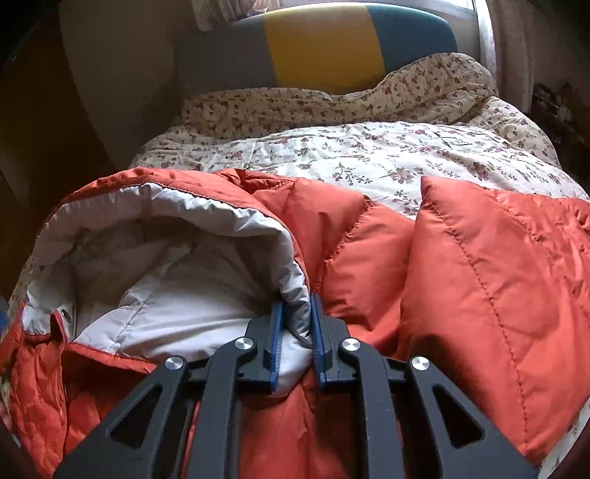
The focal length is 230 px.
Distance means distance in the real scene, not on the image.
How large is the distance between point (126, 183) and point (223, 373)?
12.6 centimetres

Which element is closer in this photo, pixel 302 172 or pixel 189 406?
pixel 189 406

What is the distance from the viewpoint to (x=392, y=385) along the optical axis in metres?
0.062

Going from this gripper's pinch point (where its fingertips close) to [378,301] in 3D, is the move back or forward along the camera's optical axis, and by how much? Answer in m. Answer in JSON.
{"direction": "back", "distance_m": 0.024}

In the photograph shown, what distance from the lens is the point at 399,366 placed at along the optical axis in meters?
0.068

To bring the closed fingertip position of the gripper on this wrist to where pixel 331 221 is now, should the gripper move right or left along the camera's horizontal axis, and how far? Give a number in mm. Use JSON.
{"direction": "right", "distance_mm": 22}

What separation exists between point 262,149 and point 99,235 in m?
0.349

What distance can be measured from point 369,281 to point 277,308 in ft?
0.157

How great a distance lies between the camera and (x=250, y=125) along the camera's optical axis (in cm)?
70.9

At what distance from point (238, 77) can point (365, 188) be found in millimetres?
741

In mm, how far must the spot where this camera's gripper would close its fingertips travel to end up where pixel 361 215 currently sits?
72

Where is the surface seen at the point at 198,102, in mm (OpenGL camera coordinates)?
(-355, 530, -663)

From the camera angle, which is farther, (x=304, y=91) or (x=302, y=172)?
(x=304, y=91)

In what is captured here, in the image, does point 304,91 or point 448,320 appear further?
point 304,91

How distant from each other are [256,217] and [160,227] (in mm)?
74

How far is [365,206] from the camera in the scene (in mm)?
148

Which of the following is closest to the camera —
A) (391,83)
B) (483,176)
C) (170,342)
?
(170,342)

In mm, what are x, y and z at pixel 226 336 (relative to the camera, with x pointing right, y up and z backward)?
(-32, -43, -98)

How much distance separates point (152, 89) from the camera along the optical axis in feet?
2.817

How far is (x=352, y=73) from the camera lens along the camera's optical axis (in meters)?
0.585

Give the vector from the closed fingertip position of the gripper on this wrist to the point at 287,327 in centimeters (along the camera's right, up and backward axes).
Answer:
(-0.4, -0.2, 2.6)

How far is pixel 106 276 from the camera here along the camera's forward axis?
0.393ft

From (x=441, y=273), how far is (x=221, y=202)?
0.110 meters

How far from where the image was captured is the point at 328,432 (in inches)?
2.98

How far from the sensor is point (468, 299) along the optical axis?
6.8cm

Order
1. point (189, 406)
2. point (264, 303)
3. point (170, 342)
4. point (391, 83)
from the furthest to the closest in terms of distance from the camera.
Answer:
point (391, 83), point (264, 303), point (170, 342), point (189, 406)

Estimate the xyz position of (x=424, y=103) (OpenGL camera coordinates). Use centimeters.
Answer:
(46.7, 50.9, -59.4)
